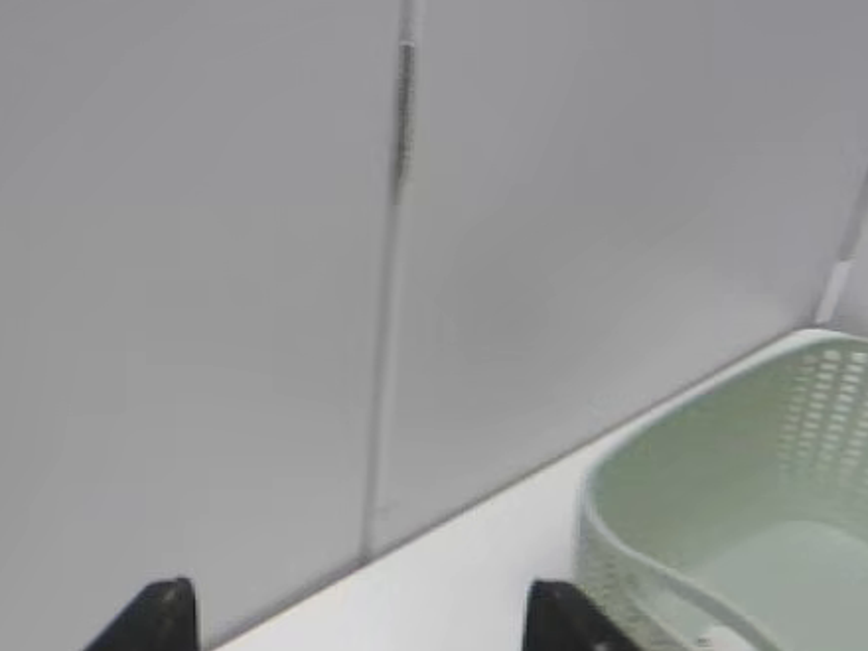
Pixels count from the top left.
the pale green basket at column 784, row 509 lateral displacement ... 0.20 meters right
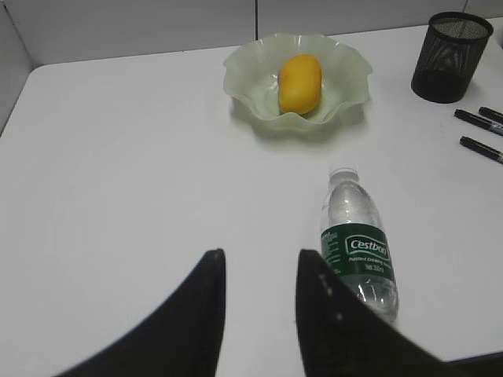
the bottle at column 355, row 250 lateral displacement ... 0.09 meters right
